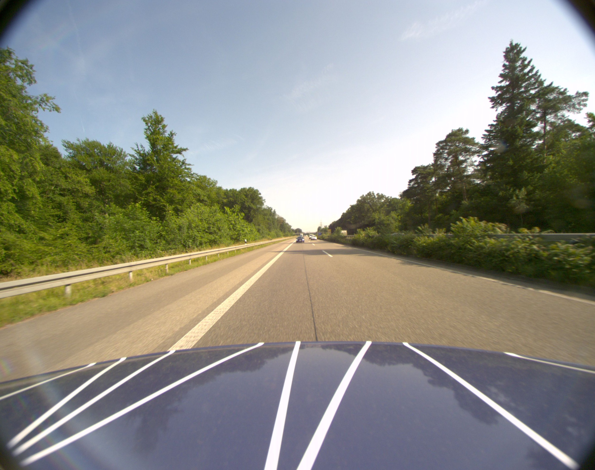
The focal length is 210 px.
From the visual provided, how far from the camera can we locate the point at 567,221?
77.8ft

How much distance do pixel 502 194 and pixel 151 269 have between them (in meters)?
44.5

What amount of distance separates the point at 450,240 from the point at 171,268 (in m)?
13.8

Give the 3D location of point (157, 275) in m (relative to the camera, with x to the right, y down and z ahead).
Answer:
(-5.82, 1.59, 8.63)

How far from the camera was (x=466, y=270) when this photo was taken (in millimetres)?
8463

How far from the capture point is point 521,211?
31.2 meters

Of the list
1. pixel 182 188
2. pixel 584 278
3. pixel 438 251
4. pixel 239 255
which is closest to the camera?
pixel 584 278

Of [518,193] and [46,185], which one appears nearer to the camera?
[46,185]

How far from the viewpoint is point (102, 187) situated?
136 ft

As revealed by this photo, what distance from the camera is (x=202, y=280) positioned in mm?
8365

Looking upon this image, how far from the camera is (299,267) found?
10.6 metres

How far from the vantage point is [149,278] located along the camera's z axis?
8.12 metres

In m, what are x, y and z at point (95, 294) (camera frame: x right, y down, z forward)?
(-5.65, 1.59, 5.81)

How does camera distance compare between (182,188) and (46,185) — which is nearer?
(182,188)

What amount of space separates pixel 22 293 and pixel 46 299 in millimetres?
944

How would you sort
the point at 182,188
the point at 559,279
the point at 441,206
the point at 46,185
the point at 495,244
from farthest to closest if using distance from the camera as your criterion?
the point at 441,206
the point at 46,185
the point at 182,188
the point at 495,244
the point at 559,279

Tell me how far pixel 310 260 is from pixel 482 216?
1580 inches

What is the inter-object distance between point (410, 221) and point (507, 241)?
2508 inches

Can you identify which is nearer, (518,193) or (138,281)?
(138,281)

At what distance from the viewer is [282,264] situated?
12178 millimetres

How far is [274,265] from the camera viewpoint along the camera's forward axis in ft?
39.1

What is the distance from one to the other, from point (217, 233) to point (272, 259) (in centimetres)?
1069

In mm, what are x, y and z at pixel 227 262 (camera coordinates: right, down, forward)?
(-4720, 1686, 13889)
